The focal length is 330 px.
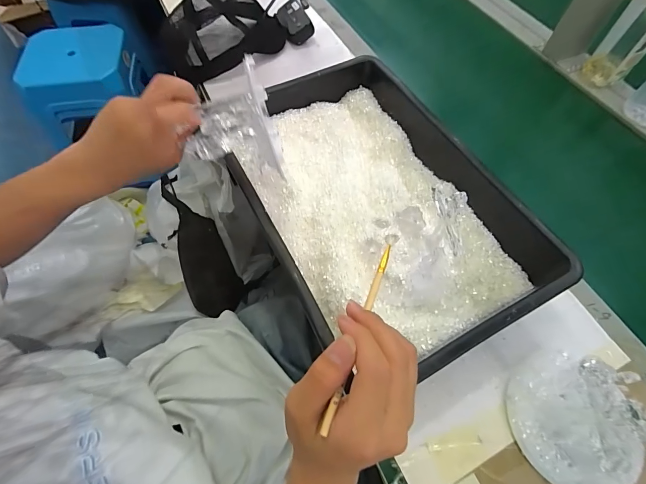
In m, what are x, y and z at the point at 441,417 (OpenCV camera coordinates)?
(0.125, 0.187, 0.350)

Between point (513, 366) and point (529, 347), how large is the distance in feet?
0.102

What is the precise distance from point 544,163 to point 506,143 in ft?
0.299

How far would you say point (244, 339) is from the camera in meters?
0.458

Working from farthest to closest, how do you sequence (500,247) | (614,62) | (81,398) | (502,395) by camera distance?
(614,62)
(500,247)
(502,395)
(81,398)

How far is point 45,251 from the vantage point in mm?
745

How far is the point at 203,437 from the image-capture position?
363 mm

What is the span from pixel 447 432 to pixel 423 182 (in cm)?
30.5

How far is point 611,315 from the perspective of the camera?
0.402 m

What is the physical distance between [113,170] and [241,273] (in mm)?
606

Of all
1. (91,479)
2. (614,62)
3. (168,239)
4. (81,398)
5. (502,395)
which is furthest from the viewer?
(168,239)

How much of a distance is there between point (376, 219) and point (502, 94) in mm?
541

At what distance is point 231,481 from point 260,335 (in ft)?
0.560

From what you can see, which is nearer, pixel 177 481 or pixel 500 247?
pixel 177 481

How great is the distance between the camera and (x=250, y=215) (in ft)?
3.020

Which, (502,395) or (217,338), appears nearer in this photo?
(502,395)

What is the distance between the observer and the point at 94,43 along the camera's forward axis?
41.41 inches

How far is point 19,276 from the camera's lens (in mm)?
684

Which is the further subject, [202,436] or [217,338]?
[217,338]

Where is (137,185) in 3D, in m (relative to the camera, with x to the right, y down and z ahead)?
(-0.715, -0.217, 1.275)

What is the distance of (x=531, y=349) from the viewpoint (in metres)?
0.378

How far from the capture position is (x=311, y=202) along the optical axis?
1.413 feet

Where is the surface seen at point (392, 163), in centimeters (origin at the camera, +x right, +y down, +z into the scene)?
(9.9, -11.3, 47.2)
